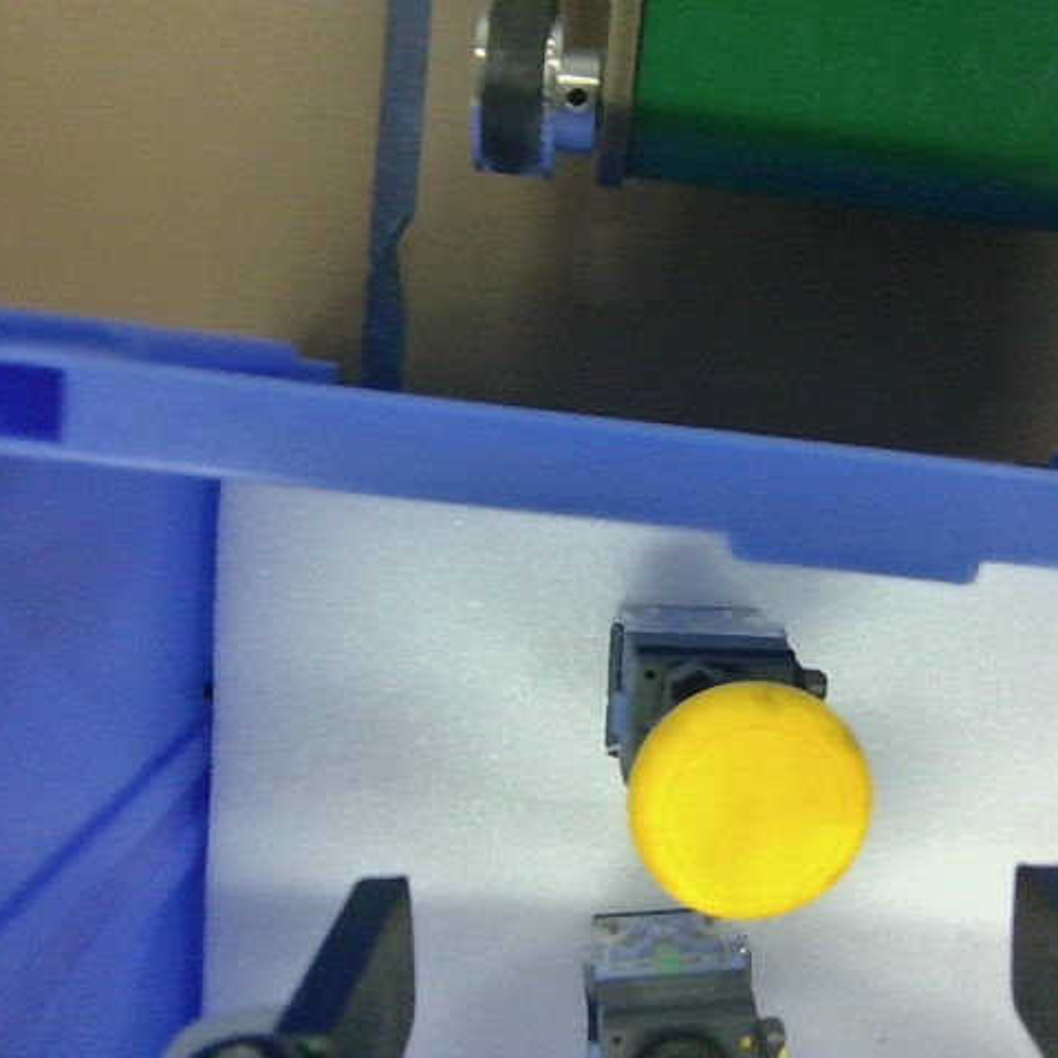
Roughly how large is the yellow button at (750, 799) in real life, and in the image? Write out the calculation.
Real span ≈ 3.8 cm
Edges: (631, 813), (870, 786)
Span in pixels = √((870 - 631)² + (813 - 786)²) = 241 px
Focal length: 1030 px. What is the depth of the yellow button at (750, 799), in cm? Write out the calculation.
Distance from the camera = focal length × real span / span in pixels = 1030 × 3.8 / 241 = 16.2 cm
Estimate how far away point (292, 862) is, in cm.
24.0
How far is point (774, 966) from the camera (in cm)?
25.4
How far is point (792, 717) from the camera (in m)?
0.159
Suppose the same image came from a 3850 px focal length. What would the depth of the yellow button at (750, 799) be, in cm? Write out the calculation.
Distance from the camera = focal length × real span / span in pixels = 3850 × 3.8 / 241 = 60.7 cm
